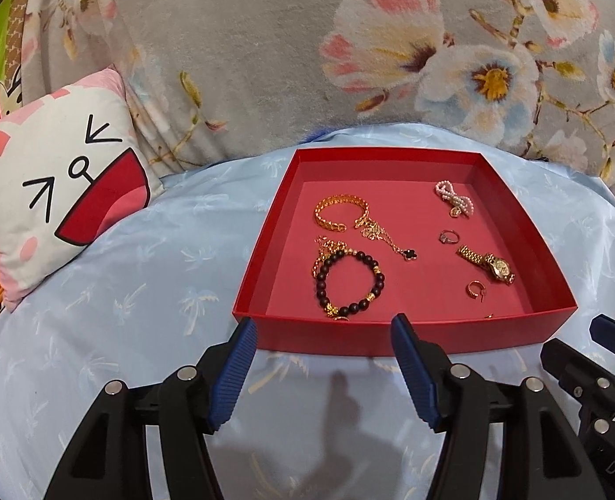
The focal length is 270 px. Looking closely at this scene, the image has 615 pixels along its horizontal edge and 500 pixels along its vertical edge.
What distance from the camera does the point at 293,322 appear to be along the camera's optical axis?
154mm

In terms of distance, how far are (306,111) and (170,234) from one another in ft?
0.892

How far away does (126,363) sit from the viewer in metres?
0.176

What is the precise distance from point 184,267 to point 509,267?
1.077 feet

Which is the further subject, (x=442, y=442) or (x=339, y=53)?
(x=339, y=53)

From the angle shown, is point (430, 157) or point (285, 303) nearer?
point (285, 303)

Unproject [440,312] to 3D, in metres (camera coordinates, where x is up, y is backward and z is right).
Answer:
(-0.050, -0.193, 0.105)

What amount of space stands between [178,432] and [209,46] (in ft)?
1.483

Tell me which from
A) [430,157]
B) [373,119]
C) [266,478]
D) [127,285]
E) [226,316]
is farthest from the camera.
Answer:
[373,119]

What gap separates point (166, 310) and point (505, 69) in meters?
0.534

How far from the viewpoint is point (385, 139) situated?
369 mm

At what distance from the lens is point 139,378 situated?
166 mm

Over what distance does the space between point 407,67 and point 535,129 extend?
0.849 ft

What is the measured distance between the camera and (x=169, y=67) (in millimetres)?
332

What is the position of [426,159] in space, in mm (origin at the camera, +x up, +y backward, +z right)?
(114, -305, 149)

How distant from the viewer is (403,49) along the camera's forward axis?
28.2cm

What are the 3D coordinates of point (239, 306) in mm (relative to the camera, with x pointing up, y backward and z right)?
(-36, -165, -43)

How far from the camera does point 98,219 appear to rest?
324mm

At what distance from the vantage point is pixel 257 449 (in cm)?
12.8

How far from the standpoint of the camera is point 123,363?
0.176 meters

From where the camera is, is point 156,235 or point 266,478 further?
point 156,235

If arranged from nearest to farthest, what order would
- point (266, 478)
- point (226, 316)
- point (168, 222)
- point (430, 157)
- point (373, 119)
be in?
1. point (266, 478)
2. point (226, 316)
3. point (430, 157)
4. point (168, 222)
5. point (373, 119)

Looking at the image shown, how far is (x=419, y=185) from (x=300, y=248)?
0.180m
